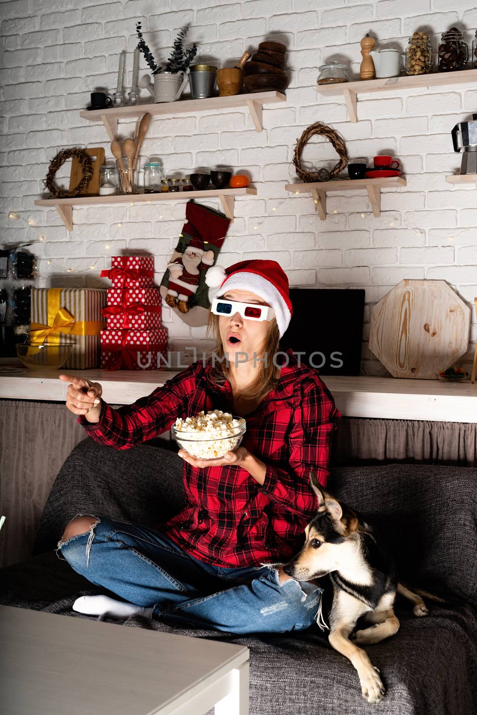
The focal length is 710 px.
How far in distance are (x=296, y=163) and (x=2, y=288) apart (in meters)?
1.62

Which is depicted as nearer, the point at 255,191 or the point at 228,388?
the point at 228,388

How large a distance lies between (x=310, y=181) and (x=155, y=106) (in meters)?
0.78

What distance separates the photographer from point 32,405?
283 centimetres

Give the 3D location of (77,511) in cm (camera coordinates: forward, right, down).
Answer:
(230, -52, 50)

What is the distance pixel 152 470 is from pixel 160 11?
2.09 m

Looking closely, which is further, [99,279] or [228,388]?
[99,279]

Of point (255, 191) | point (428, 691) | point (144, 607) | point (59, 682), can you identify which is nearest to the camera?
point (59, 682)

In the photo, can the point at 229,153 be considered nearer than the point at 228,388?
No

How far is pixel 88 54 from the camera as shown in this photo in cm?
336

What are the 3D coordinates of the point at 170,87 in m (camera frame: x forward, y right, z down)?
(3.07, -0.29, -1.16)

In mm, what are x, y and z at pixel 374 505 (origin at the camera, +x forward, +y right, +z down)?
(2045, 390, 423)

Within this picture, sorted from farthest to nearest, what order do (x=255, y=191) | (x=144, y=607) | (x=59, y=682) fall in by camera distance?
1. (x=255, y=191)
2. (x=144, y=607)
3. (x=59, y=682)

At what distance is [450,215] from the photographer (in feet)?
9.06

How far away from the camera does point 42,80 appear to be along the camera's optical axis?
11.4 feet

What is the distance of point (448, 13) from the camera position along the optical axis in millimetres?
2715

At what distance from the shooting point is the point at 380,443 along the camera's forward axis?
2312 millimetres

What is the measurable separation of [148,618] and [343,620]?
0.45 m

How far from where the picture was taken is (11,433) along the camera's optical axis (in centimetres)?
288

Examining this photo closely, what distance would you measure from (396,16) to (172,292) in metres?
1.43

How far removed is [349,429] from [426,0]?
169 centimetres

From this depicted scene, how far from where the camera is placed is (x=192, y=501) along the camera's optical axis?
6.16 feet

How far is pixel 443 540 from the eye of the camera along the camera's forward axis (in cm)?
192
